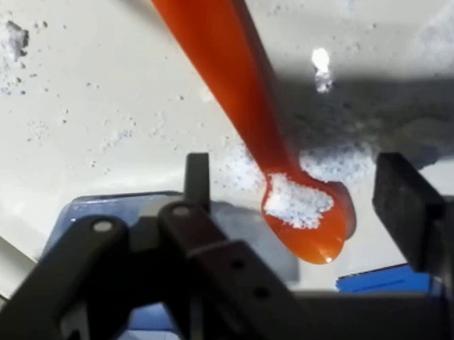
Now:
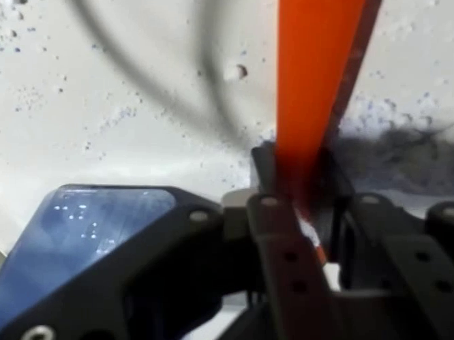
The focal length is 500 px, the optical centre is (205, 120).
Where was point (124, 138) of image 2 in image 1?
[125, 155]
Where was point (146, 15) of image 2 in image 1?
[130, 55]
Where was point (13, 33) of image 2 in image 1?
[18, 79]
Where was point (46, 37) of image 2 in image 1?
[46, 80]
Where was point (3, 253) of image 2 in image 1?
[33, 259]
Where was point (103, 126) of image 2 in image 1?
[105, 147]
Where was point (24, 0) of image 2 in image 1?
[24, 53]
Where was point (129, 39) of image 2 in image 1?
[118, 75]
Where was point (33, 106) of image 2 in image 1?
[42, 136]
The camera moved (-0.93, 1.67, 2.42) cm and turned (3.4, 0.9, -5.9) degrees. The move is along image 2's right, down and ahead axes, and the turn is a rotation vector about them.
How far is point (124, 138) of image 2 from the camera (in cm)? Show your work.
Same point in image 1: (125, 155)
Lens distortion: small
Without the rotation = (125, 155) rotated by (-3.4, -0.9, 5.9) degrees = (112, 176)
Shift in y = 176 - 138 = 38 px
Pixels from centre = 176 - 120 = 56 px
Depth = (focal length * move down - pixels from centre * move ahead) / shift = (500 * 1.67 - 56 * 2.42) / 38 = (835 - 135.52) / 38 = 699.48 / 38 = 18.4 cm
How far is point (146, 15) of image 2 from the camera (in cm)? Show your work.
Same point in image 1: (130, 55)
Lens distortion: small
Without the rotation = (130, 55) rotated by (-3.4, -0.9, 5.9) degrees = (128, 77)
Shift in y = 77 - 15 = 62 px
Pixels from centre = 77 - 120 = -43 px
Depth = (focal length * move down - pixels from centre * move ahead) / shift = (500 * 1.67 - (-43) * 2.42) / 62 = (835 - (-104.06)) / 62 = 939.06 / 62 = 15.1 cm
